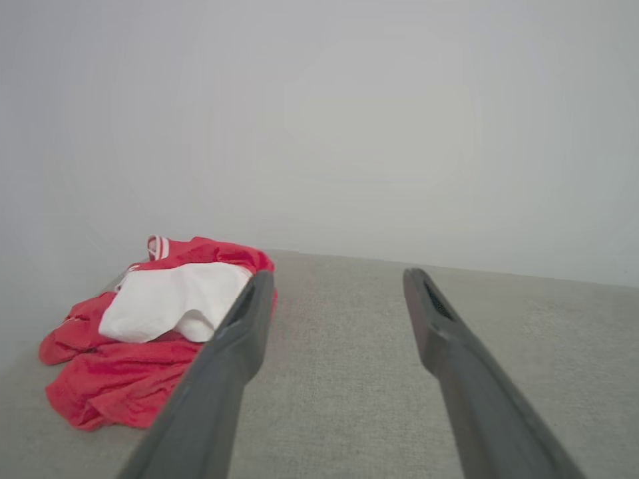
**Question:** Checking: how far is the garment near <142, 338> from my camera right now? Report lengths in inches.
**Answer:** Approximately 10.4 in.

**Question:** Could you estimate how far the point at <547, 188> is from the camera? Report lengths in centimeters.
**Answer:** Approximately 56.2 cm.

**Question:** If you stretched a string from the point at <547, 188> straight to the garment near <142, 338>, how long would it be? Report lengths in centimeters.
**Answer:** They're about 65.1 cm apart.

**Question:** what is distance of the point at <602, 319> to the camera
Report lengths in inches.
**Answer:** Roughly 13.7 in from the viewpoint.

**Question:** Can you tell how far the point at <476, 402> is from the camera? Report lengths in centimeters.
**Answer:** Its depth is about 6.0 cm.

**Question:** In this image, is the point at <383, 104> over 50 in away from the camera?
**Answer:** no

